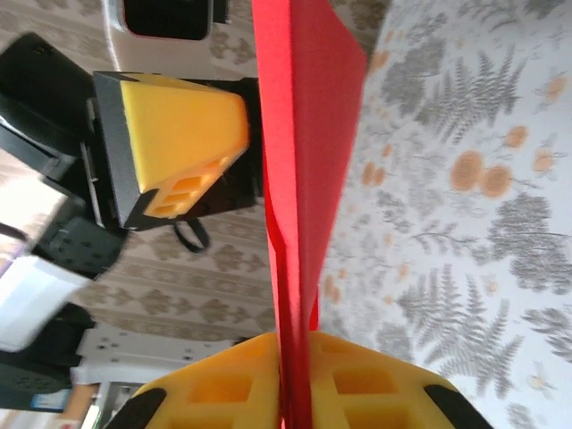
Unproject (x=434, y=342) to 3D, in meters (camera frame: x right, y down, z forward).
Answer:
(0.139, 0.122, 0.330)

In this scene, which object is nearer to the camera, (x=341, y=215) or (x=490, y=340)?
(x=490, y=340)

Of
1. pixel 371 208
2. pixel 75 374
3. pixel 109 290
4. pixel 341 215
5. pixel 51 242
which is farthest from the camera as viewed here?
pixel 109 290

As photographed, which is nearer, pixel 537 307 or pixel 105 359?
pixel 537 307

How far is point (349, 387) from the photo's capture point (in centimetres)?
7.2

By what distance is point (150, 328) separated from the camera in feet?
2.661

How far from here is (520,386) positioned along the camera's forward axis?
241 mm

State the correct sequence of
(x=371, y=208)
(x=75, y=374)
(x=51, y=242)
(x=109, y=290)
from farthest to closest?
(x=109, y=290) → (x=371, y=208) → (x=75, y=374) → (x=51, y=242)

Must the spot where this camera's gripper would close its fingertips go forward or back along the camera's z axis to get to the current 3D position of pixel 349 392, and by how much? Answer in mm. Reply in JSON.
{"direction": "back", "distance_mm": 21}

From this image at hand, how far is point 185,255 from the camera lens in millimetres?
768

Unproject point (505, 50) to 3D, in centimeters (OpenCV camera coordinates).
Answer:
(20.2, -15.3, 32.2)

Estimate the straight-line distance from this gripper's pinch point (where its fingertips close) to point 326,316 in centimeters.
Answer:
51.5

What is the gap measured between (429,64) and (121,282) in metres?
0.724

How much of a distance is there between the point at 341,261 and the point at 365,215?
0.094 meters

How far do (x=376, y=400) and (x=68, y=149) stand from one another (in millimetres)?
225

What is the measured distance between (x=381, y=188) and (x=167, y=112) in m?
0.431

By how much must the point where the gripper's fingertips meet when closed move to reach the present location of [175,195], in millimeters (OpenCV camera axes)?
(-41, -42, 31)

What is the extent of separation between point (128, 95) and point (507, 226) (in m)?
0.290

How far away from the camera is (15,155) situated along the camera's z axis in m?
0.222

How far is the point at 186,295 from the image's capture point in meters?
0.801

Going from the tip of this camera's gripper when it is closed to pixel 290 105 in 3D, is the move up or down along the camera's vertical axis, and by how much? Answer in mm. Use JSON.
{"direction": "up", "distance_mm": 53}

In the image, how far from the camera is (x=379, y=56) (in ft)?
1.986

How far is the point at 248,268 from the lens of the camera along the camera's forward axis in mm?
803

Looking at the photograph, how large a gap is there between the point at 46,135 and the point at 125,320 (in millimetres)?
702

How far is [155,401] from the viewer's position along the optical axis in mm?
60

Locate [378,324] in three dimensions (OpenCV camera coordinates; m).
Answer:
(0.111, 0.137, 0.430)

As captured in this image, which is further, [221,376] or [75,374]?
[75,374]
